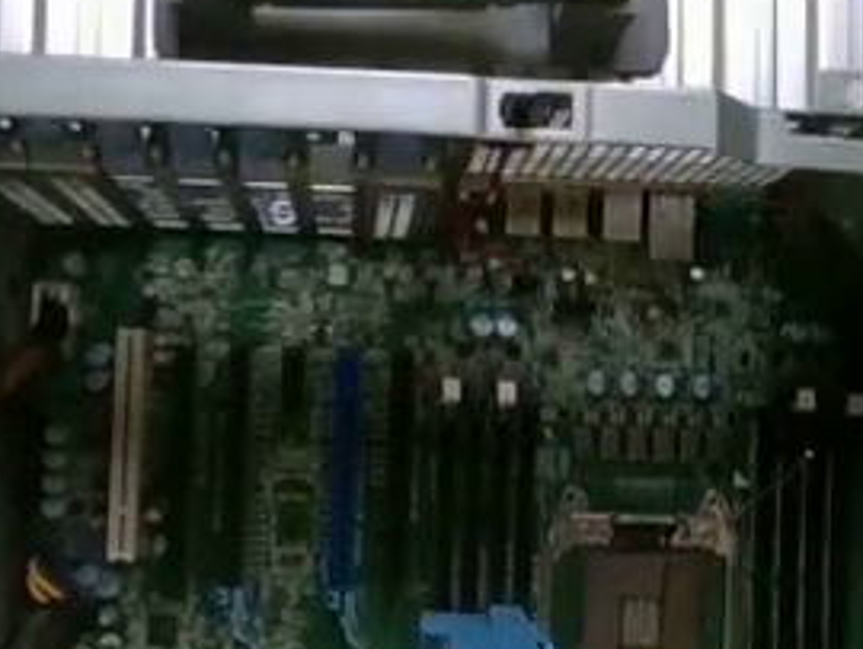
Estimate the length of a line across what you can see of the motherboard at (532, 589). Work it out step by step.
Actual span ≈ 30.9 cm
Endpoints: (40, 594), (861, 587)
Apparent span = √((861 − 40)² + (594 − 587)²) = 821 px
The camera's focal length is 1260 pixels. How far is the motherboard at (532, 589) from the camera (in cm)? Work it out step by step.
Distance from the camera = focal length × actual span ÷ apparent span = 1260 × 30.9 ÷ 821 = 47.4 cm
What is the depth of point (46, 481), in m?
0.465
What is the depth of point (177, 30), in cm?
49.0
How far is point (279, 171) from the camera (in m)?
0.378
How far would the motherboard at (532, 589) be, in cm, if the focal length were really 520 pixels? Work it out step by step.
Distance from the camera = focal length × actual span ÷ apparent span = 520 × 30.9 ÷ 821 = 19.6 cm
